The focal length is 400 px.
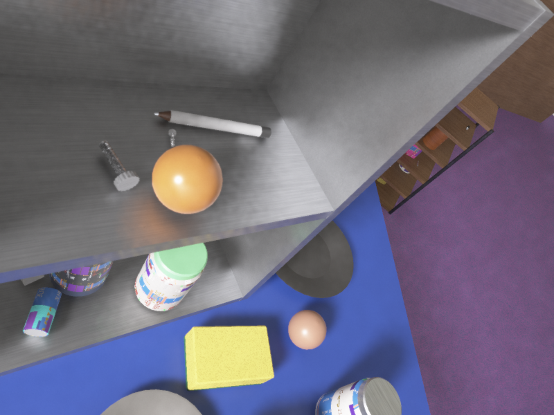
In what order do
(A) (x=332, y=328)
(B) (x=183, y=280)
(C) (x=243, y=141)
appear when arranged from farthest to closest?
(A) (x=332, y=328), (B) (x=183, y=280), (C) (x=243, y=141)

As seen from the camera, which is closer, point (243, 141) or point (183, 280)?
point (243, 141)

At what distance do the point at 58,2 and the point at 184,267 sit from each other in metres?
0.29

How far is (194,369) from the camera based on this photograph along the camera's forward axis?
1.657ft

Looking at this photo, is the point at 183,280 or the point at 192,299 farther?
the point at 192,299

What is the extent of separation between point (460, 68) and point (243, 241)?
378mm

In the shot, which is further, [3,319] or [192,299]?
[192,299]

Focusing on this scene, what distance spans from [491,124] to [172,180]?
1.85 m

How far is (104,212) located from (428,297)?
1975 millimetres

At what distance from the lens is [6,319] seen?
1.508 ft

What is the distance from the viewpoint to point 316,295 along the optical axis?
685mm

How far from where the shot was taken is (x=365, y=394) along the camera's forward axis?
50.8cm

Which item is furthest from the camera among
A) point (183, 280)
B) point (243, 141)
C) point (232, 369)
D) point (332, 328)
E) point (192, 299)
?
point (332, 328)

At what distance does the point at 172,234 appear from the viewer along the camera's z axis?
33.2 centimetres

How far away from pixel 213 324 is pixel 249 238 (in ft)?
0.45

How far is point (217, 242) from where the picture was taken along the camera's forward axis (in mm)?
652

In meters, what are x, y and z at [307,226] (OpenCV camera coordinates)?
(0.036, 0.023, 0.482)

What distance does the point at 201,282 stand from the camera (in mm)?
600

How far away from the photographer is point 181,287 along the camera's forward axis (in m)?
0.49

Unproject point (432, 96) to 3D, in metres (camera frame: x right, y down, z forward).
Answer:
(0.130, -0.093, 0.337)

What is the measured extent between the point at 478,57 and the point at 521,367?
7.443 feet

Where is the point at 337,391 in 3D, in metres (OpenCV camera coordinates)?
(0.084, 0.257, 0.563)

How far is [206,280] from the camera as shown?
0.60m
